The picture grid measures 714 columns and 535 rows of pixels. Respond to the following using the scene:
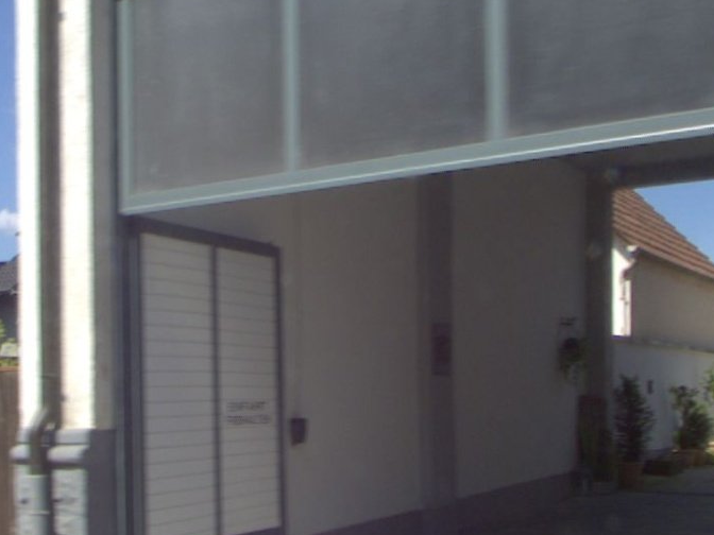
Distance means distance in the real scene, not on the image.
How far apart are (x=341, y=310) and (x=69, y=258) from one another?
3291mm

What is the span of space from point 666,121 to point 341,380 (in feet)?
14.5

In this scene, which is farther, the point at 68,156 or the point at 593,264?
the point at 593,264

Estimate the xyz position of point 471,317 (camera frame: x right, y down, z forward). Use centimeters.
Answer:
(115, 52, 1113)

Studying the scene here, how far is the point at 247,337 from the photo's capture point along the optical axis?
7201 mm

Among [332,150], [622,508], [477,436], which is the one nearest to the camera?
[332,150]

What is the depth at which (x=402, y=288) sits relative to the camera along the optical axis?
9.83m

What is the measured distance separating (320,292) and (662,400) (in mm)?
10861

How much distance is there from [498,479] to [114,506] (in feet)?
21.2

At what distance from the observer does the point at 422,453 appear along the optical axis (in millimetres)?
9939

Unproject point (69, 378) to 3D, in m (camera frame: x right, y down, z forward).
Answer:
(-1.67, 0.61, 5.90)

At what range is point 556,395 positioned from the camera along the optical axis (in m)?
13.3

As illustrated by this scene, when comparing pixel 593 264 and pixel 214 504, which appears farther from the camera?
pixel 593 264

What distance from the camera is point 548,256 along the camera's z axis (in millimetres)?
13271

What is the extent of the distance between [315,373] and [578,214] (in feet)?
22.1

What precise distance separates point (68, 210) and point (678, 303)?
16.1m

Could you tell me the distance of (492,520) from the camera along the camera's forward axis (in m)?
11.2

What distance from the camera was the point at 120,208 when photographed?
6070mm

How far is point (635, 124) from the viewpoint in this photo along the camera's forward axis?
489 centimetres

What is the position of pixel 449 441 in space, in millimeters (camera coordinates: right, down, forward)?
(886, 1618, 10225)

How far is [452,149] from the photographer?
5248mm

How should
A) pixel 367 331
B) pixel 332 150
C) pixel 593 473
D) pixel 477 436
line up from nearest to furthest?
pixel 332 150, pixel 367 331, pixel 477 436, pixel 593 473

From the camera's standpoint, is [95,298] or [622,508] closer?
[95,298]
